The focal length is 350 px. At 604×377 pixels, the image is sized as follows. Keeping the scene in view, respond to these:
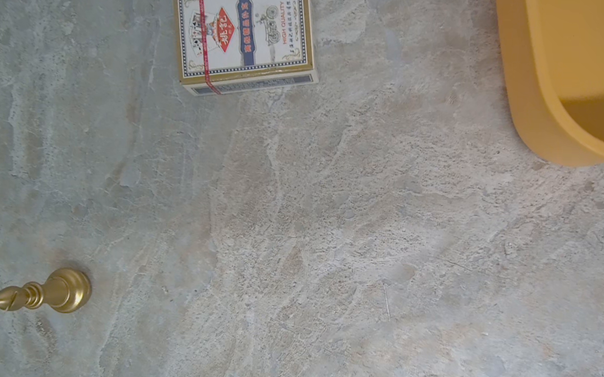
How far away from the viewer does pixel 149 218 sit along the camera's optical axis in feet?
0.854

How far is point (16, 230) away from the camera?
0.280 metres

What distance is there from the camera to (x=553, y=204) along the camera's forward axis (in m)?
0.205

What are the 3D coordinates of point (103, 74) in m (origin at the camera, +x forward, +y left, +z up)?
(0.280, 0.135, 0.072)

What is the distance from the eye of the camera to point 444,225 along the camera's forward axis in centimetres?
21.8

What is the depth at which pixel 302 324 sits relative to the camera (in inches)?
9.02

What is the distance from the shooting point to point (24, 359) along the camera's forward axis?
26.7cm

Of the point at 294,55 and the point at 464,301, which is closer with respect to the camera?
the point at 464,301

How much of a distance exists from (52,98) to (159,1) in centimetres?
9.9

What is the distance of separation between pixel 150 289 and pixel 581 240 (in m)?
0.289

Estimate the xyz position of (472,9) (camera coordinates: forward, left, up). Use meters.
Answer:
(0.232, -0.111, 0.108)

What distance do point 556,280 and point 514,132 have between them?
0.306 ft

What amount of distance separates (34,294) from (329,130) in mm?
204

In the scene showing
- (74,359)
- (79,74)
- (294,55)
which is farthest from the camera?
(79,74)

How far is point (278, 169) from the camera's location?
24.6 cm

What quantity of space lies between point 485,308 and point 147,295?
229 mm

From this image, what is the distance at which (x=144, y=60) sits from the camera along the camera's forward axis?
0.275m

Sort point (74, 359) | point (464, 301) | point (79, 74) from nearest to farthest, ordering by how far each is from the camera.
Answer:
1. point (464, 301)
2. point (74, 359)
3. point (79, 74)

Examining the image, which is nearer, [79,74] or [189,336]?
[189,336]

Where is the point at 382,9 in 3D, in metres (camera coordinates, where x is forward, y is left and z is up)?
(0.244, -0.055, 0.109)

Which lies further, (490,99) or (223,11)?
(223,11)

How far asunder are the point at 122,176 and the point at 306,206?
0.429 feet

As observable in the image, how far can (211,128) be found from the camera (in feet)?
0.849
